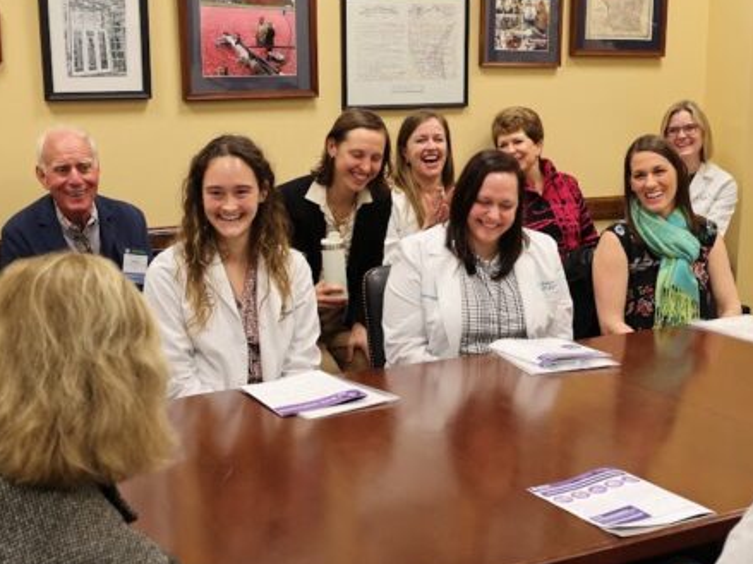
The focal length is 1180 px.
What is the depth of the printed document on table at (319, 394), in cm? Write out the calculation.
Edges: (242, 388), (396, 399)
Physical size ≈ 33.8 cm
Size in pixels = √((396 − 242)² + (399 − 388)²) = 154 px
Distance = focal length × physical size / size in pixels = 1180 × 33.8 / 154 = 259.0 cm
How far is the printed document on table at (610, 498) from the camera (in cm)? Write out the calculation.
Edges: (530, 488), (712, 513)
Physical size ≈ 30.9 cm
Size in pixels = √((712 − 530)² + (513 − 488)²) = 184 px
Distance = focal length × physical size / size in pixels = 1180 × 30.9 / 184 = 198.2 cm
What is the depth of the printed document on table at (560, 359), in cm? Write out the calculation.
Edges: (498, 357), (610, 354)
Physical size ≈ 28.1 cm
Size in pixels = √((610 − 498)² + (357 − 354)²) = 112 px
Distance = focal length × physical size / size in pixels = 1180 × 28.1 / 112 = 296.1 cm
